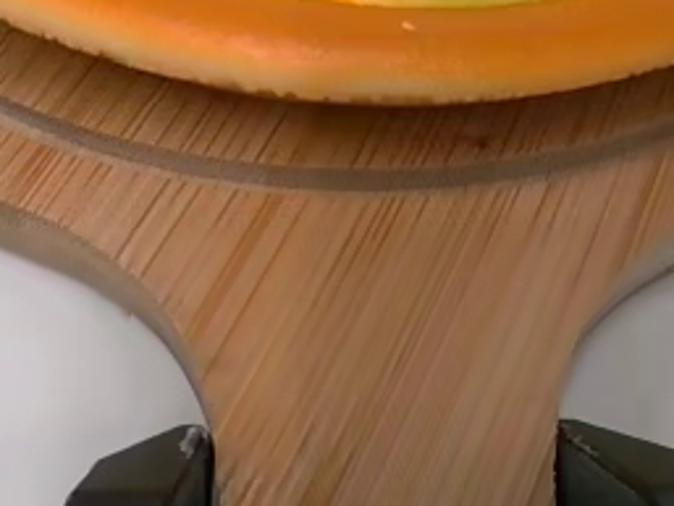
Estimate depth: the round bamboo-coloured wooden peel near <381, 273>. In m, please. Number only.
0.105
Looking at this photo, what's the depth of the spot at <455, 315>? In m, please. Number only.
0.103
Depth of the spot at <53, 321> from the viewer? In m, please. Number only.
0.122
Quick one: depth of the spot at <48, 148>? In m, please. Number only.
0.114
What's the z-distance of the spot at <533, 389> from the camera? In m, please. Number only.
0.099
